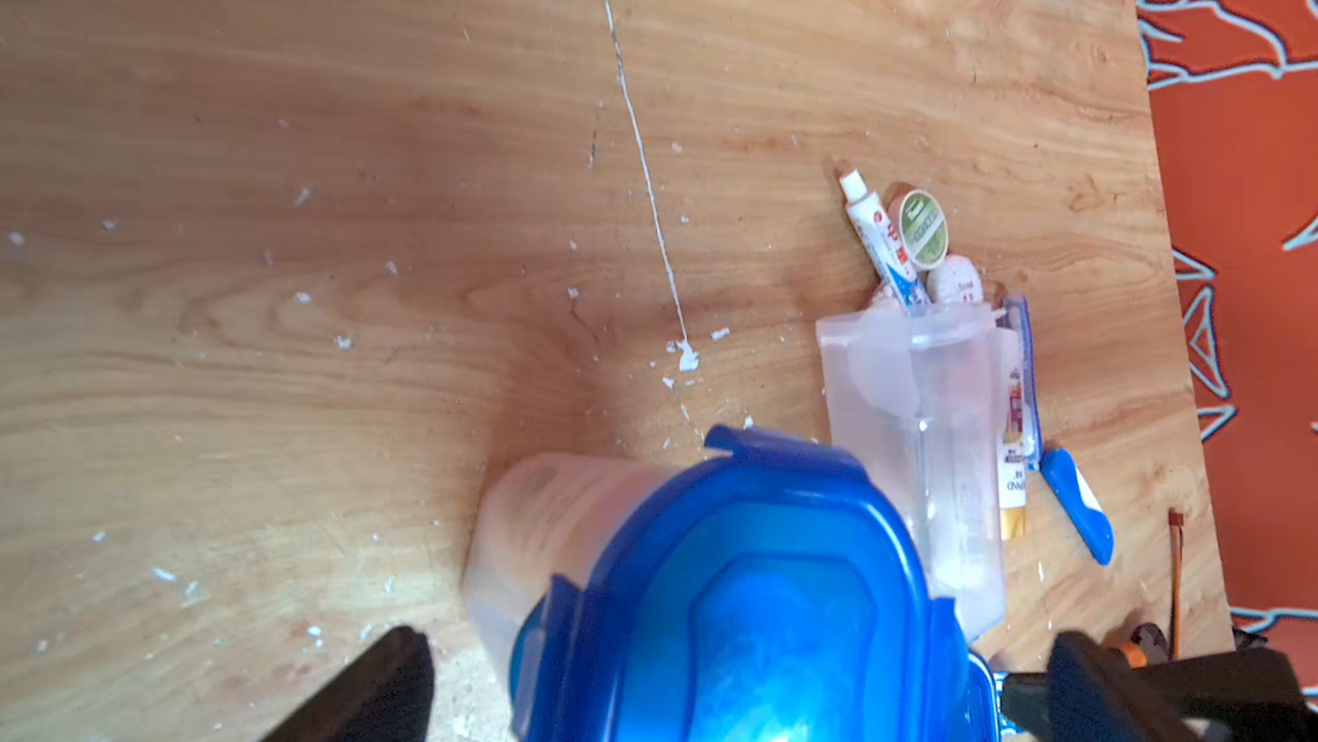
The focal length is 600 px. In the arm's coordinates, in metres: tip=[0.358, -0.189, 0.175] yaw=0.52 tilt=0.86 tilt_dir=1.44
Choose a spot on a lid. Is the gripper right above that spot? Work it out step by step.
Lid: at (724, 697)
Spot straight below the gripper: (703, 637)
Offset right in the picture ≈ 0.004 m
Offset up in the picture ≈ -0.011 m
Picture right, in the arm's axes = (cos(yaw), sin(yaw)) = (cos(0.52), sin(0.52)) = (0.868, 0.497)
Picture up, in the arm's axes = (-sin(yaw), cos(yaw)) = (-0.497, 0.868)
Move = offset right × picture right + offset up × picture up = 0.004 × (0.868, 0.497) + (-0.011) × (-0.497, 0.868) = (0.009, -0.008) m
Goal = tip + move = (0.358, -0.189) + (0.009, -0.008) = (0.367, -0.197) m
Distance to move = √(0.009² + (-0.008)²) = 0.012 m
Lined up (within 0.02 m)? 0.012 < 0.02, so yes
